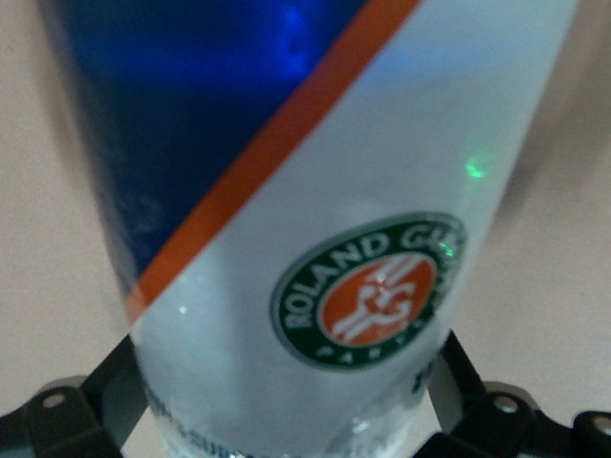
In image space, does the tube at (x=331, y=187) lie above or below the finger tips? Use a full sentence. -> The tube at (x=331, y=187) appears above the finger tips in the picture.
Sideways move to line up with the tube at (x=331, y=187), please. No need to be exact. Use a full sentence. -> Relative to the jaws, the side-to-side position of the tube at (x=331, y=187) is 1 cm right.
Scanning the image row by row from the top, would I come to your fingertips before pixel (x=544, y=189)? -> No.
